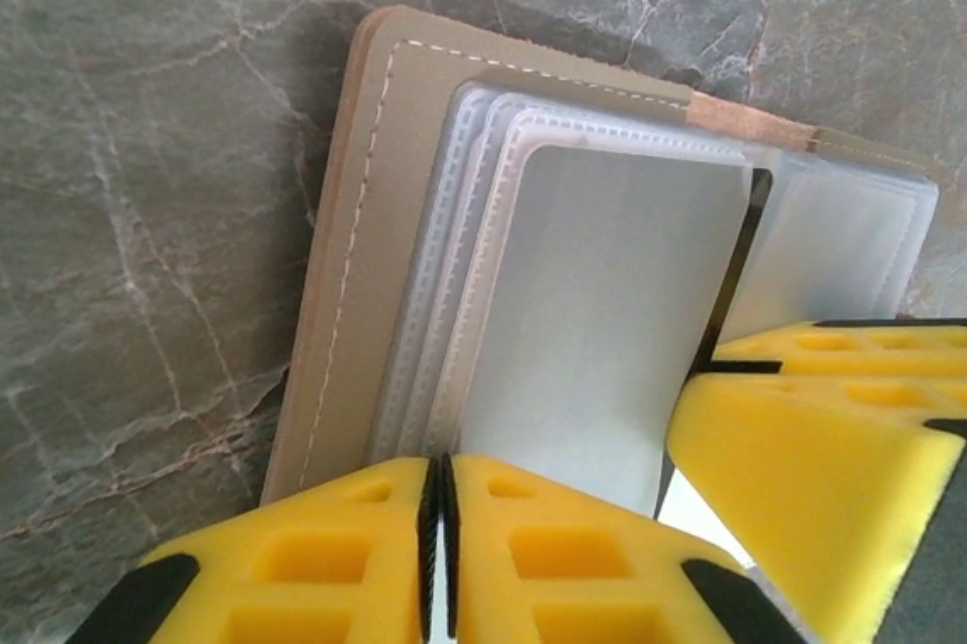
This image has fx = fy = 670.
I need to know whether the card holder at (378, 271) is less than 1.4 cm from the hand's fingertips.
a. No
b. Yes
a

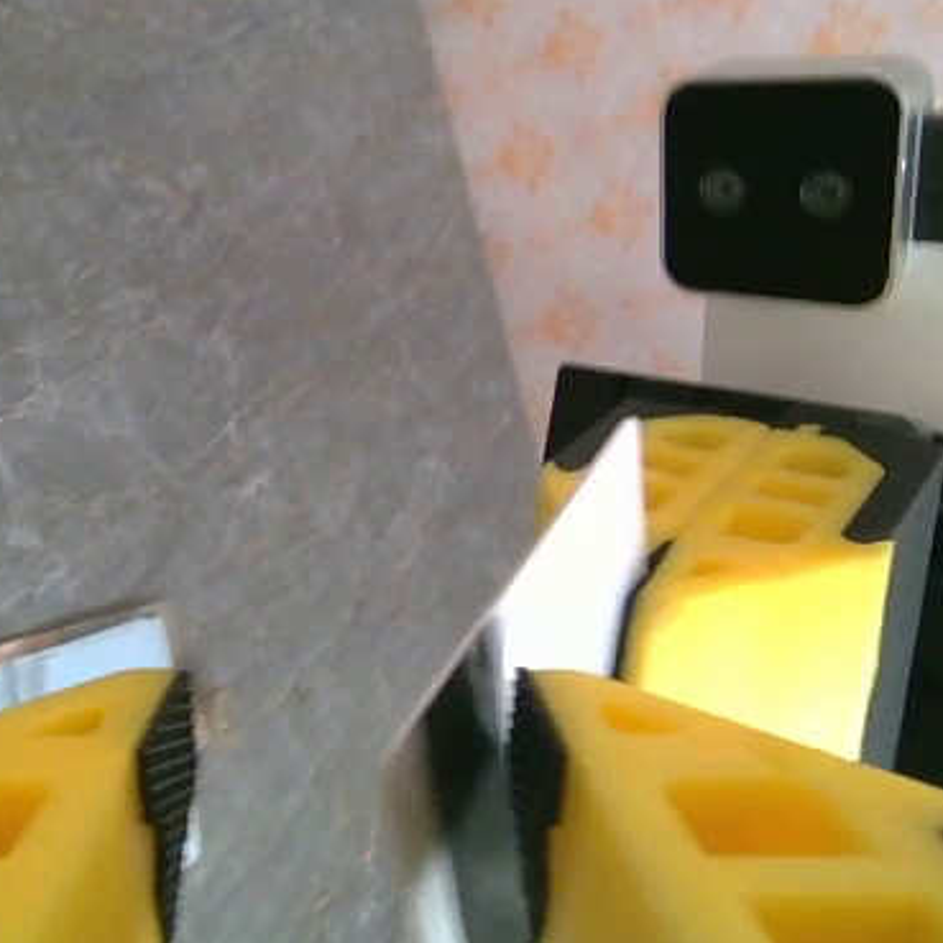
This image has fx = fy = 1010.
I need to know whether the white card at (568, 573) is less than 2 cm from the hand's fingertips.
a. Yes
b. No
b

